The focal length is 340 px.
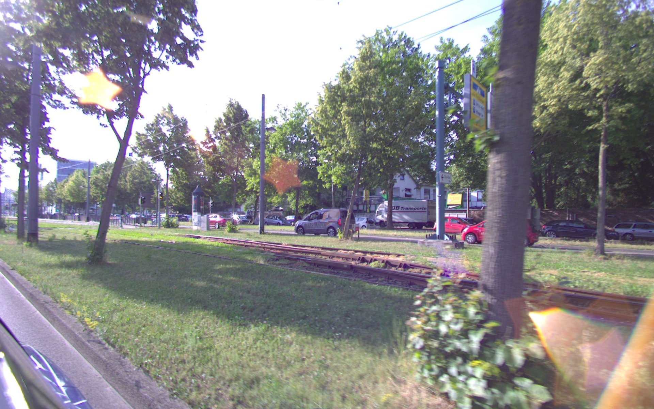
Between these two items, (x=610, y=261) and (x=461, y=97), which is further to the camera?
(x=610, y=261)

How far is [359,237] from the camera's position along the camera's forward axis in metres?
16.9

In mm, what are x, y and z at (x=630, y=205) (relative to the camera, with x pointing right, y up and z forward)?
(30587, -163, 33661)

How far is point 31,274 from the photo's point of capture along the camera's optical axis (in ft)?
23.0

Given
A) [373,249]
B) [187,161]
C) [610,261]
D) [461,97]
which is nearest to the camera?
[461,97]

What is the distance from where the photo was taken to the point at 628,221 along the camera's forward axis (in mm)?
26565

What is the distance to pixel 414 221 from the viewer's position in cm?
4027

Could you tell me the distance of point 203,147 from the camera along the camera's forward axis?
2370 cm

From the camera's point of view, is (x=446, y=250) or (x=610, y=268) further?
(x=446, y=250)

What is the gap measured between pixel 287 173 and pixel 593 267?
32.3 metres

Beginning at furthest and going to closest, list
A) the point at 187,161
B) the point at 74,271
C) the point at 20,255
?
the point at 187,161 → the point at 20,255 → the point at 74,271

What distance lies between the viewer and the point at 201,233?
2381 centimetres

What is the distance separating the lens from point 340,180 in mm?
31739

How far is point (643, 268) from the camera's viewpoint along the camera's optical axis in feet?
27.7

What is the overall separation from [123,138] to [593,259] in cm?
1344

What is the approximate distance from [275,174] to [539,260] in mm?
29850

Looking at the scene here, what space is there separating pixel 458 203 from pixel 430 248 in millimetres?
33897

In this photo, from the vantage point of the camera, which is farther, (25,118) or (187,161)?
(187,161)

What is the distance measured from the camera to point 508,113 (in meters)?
2.17

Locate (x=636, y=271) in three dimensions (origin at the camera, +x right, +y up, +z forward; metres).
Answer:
(7.35, -1.54, 7.93)

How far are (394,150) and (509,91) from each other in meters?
14.6

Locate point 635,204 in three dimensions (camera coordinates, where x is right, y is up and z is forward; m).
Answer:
(27.17, -0.11, 29.46)

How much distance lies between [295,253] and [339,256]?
6.85ft
